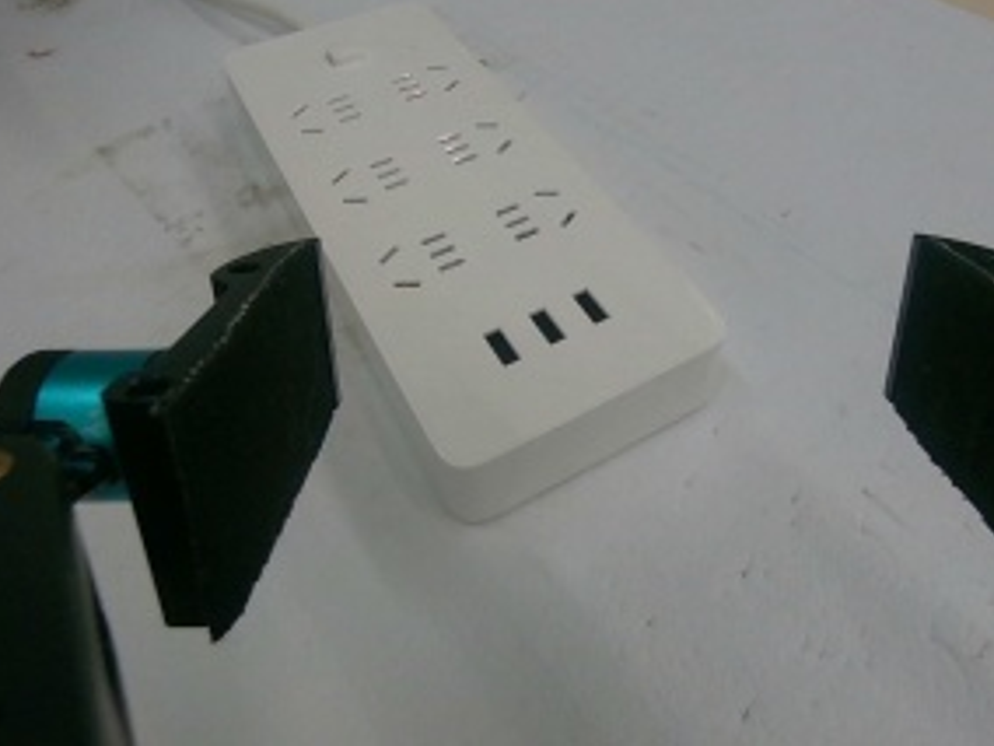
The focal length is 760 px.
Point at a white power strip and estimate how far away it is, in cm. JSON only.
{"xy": [544, 334], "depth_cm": 20.4}
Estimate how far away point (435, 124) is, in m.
0.26
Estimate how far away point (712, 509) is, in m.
0.20
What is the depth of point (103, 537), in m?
0.20
